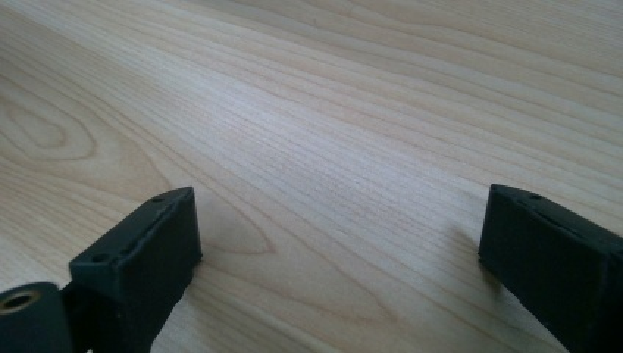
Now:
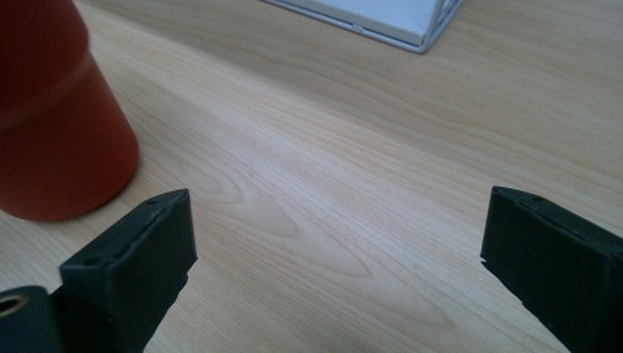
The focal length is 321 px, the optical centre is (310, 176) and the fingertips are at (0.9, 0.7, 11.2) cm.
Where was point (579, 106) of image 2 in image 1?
out of view
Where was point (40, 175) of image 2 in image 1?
out of view
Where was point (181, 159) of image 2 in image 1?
[13, 102]
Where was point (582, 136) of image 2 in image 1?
[593, 29]
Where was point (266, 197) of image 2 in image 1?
[130, 147]
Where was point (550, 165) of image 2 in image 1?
[546, 72]
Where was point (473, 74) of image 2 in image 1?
out of view
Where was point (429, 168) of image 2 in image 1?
[373, 88]
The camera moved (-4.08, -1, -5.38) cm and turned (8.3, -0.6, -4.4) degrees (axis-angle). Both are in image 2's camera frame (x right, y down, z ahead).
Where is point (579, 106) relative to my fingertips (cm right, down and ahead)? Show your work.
Same point in image 1: out of view, so can't triangulate
Depth by eye ≈ 22.4 cm
Right of the camera ≈ 19.0 cm
Down from the camera ≈ -4.9 cm
Offset = (right, down, depth) - fingertips = (19.0, -4.9, 22.4) - (0.9, 0.7, 11.2) = (18.1, -5.6, 11.2) cm
Would the fingertips close on that exact spot? no
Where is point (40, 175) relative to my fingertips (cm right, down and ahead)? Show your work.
Same point in image 1: out of view, so can't triangulate
Depth by eye ≈ 13.3 cm
Right of the camera ≈ -11.4 cm
Down from the camera ≈ 0.0 cm
Offset = (right, down, depth) - fingertips = (-11.4, 0.0, 13.3) - (0.9, 0.7, 11.2) = (-12.3, -0.7, 2.1) cm
Would the fingertips close on that exact spot? no
